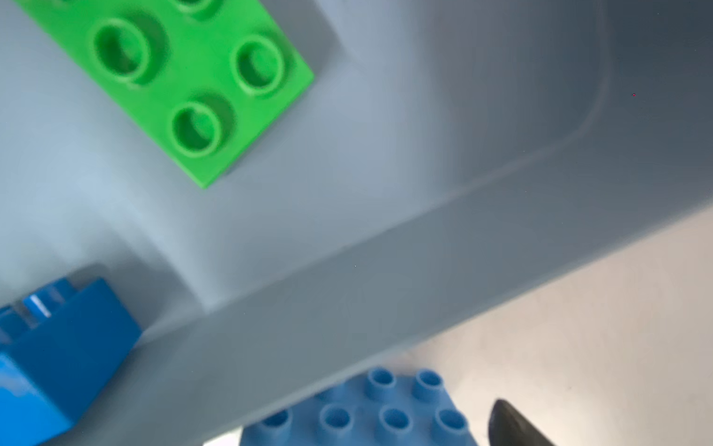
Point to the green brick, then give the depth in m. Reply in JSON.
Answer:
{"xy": [188, 68], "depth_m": 0.068}

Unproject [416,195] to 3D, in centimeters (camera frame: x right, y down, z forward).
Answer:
(1.8, -0.7, 9.7)

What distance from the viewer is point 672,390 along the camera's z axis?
13.4cm

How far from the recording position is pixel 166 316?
90 millimetres

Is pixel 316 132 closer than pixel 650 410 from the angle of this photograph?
Yes

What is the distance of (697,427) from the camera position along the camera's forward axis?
141 mm

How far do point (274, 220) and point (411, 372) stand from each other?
0.223ft

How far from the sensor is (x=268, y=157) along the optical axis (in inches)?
3.42

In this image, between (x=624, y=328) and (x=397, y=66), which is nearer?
(x=397, y=66)

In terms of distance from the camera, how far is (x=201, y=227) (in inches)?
3.44

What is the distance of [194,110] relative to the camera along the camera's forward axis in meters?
0.07

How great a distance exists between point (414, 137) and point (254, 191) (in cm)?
4.8

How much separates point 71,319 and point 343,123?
81 millimetres

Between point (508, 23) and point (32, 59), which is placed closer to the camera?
point (32, 59)

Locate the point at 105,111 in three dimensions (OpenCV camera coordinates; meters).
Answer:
(-0.063, -0.026, 0.077)

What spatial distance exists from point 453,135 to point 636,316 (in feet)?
0.32

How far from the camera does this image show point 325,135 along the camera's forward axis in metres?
0.09

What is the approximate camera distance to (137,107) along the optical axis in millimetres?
68
